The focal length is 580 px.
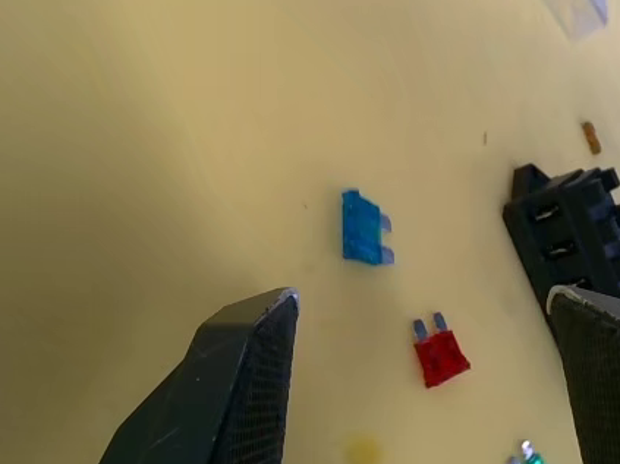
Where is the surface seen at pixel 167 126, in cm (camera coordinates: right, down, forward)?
(-2.9, -2.2, 12.4)

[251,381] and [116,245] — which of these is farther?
[116,245]

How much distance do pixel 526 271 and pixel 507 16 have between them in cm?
15.2

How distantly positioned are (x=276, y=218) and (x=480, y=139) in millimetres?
131

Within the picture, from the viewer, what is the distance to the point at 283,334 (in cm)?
8.7

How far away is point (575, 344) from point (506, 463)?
10.1cm

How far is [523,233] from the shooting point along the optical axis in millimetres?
221

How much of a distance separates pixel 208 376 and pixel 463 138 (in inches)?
7.17

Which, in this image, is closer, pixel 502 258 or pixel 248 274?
pixel 248 274

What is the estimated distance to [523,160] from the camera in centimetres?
25.9

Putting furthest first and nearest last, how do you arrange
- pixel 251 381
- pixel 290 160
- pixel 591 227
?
pixel 591 227
pixel 290 160
pixel 251 381

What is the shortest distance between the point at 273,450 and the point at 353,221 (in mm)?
83

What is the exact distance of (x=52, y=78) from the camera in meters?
0.111

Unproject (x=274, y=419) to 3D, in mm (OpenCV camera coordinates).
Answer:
(-5, 26, 79)

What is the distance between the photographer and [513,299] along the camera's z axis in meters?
0.213

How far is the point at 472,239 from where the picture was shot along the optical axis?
0.671 ft

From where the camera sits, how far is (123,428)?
0.065m

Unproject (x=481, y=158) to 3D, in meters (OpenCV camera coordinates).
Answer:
(0.070, -0.030, 0.231)

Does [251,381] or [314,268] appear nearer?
[251,381]

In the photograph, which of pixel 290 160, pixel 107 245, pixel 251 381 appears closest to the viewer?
pixel 251 381

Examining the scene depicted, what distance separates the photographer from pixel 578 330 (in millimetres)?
84

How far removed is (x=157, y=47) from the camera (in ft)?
0.425

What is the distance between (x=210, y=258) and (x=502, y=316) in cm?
12.4
